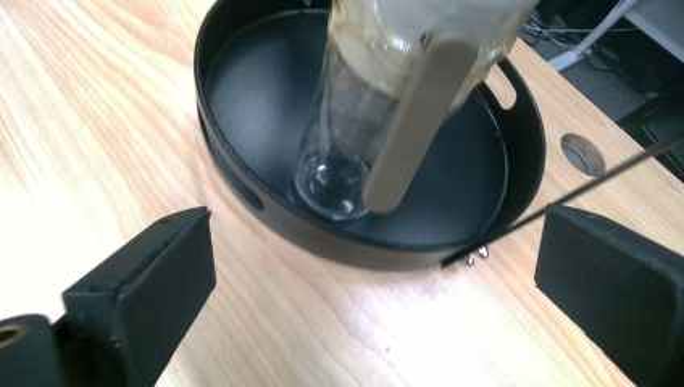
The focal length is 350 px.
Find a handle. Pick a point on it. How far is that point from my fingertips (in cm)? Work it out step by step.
Where the fingertips would meet: at (369, 213), depth ≈ 11.2 cm
Handle: at (447, 58), depth ≈ 10.3 cm
Forward = object depth − fingertip depth = 10.3 − 11.2 = -0.9 cm
Right of the fingertips ≈ 2.2 cm
Down from the fingertips ≈ -4.6 cm
Total distance = √(forward² + right² + down²) = √((-0.9)² + 2.2² + (-4.6)²) = 5.2 cm
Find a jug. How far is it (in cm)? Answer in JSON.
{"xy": [413, 50], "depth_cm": 10.8}
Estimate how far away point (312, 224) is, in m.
0.175
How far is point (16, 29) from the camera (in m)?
0.224
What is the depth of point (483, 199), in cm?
26.0
